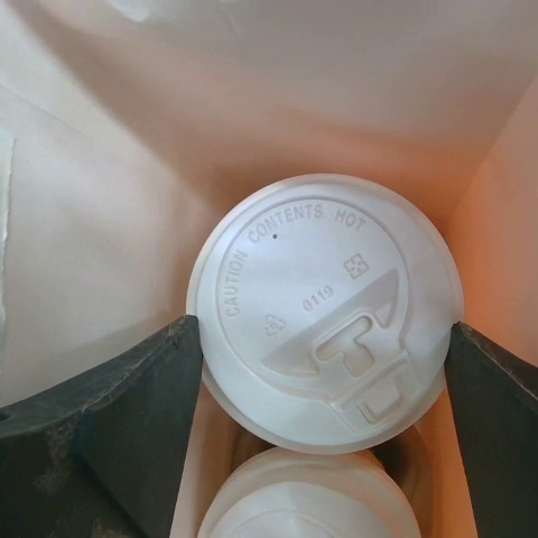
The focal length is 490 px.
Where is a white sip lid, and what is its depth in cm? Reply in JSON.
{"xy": [324, 290], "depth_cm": 14.0}
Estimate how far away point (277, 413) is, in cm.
13.7
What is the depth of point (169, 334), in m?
0.127
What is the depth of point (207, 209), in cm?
17.1
